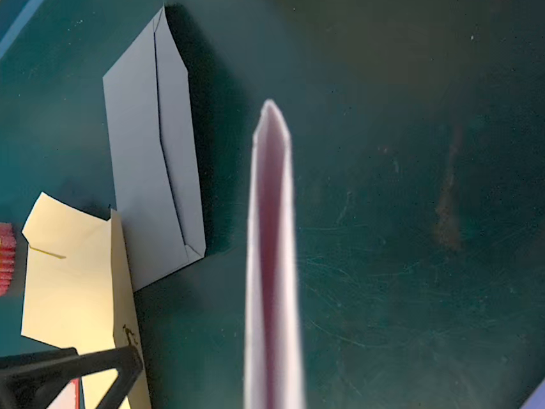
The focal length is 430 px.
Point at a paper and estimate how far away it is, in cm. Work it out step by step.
Pixel: (157, 189)
Edge pixels: (140, 34), (166, 274)
Apparent size = √((166 - 140)² + (274 - 34)²) = 241 px
Actual size ≈ 21.3 cm
Depth = focal length × actual size / apparent size = 430 × 21.3 / 241 = 38.0 cm
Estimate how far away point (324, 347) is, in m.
0.24
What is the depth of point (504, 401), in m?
0.18
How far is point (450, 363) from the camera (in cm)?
19.9
